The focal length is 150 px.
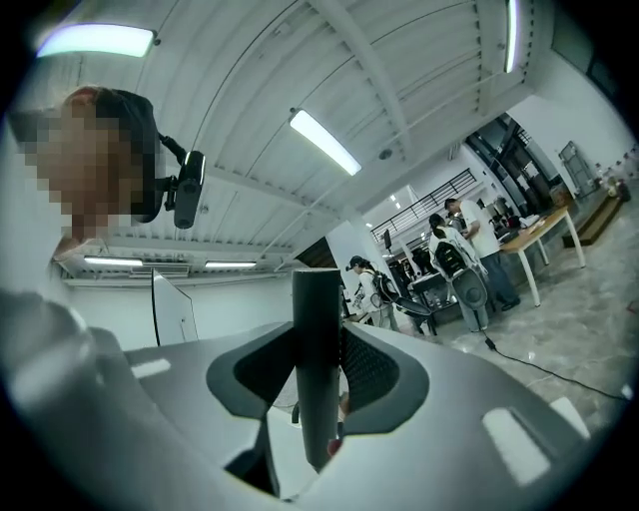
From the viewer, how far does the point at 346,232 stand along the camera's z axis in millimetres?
3796

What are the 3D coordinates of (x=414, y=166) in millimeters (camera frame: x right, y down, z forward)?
(1733, -1537, 2285)

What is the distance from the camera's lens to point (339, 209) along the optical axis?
130.18 inches

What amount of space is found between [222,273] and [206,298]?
2.781ft

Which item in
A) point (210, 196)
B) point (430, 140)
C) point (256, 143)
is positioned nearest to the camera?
point (256, 143)

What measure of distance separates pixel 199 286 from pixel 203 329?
1117 mm

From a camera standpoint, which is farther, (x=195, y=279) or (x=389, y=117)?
(x=195, y=279)

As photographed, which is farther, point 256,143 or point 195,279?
point 195,279

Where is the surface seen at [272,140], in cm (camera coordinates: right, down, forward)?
(-53.5, -123.3, 143.3)

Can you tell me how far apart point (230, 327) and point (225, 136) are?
13.778 feet

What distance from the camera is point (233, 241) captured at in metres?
2.91

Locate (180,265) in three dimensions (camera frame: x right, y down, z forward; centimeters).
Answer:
(-299.5, 33.9, 255.2)

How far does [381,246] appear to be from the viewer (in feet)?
20.87

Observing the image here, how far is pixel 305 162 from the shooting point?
188.8 cm

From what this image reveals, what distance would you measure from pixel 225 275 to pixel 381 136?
15.853 feet

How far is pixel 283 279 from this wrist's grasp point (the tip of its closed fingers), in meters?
5.51

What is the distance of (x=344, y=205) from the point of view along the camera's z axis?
10.482 feet

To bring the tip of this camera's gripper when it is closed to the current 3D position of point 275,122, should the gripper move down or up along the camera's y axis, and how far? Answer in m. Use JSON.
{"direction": "up", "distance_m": 1.377}

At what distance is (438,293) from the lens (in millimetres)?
1980

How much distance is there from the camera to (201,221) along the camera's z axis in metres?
2.06

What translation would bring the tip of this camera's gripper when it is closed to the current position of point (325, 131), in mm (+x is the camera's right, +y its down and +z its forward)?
(67, -1214, 1143)

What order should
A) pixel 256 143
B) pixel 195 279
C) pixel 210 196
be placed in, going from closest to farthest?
pixel 256 143, pixel 210 196, pixel 195 279

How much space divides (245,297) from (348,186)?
13.376 feet

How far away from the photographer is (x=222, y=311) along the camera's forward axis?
349.0cm

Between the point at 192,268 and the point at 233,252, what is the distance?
5.109ft

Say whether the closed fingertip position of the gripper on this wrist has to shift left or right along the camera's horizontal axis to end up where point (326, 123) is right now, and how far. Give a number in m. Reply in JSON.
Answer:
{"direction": "right", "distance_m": 0.089}

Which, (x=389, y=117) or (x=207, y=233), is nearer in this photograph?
(x=389, y=117)
